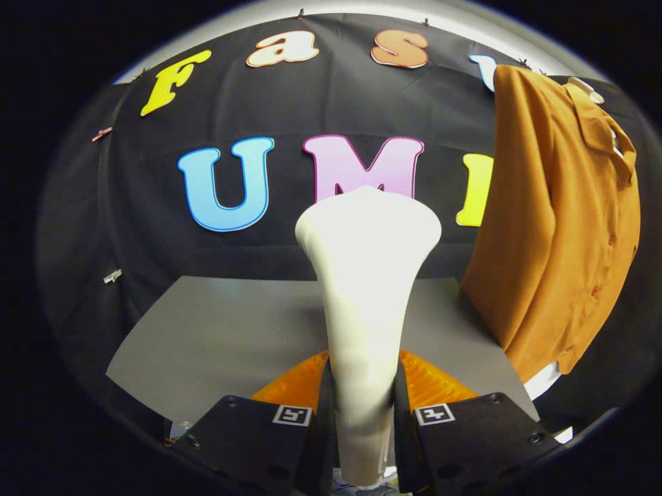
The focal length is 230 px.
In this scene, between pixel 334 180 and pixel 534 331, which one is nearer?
pixel 534 331

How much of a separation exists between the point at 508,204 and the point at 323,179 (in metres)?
0.536

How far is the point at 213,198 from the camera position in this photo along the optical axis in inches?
24.24

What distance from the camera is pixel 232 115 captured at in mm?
509

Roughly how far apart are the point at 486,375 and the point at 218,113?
0.868 m

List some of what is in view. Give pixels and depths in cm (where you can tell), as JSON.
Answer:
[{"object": "garment steamer", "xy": [366, 275]}, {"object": "small square marker", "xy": [292, 415], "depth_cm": 6.0}, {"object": "orange shirt", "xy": [554, 227], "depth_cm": 12.3}]

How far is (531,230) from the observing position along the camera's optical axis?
0.466ft

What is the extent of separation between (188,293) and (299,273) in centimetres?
45.0

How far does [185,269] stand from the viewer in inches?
27.69

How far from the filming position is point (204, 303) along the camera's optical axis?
0.304 meters

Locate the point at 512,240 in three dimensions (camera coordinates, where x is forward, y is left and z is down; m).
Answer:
(0.167, -0.174, -0.011)

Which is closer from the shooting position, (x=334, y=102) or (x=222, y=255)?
(x=334, y=102)

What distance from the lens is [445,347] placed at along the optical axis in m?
0.203

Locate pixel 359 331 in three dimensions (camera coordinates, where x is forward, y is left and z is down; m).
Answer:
(0.103, -0.013, 0.047)

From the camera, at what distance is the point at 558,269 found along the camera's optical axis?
5.30 inches

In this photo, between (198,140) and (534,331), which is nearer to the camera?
(534,331)

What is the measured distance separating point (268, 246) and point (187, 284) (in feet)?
1.204

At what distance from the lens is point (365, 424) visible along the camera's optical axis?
90 mm
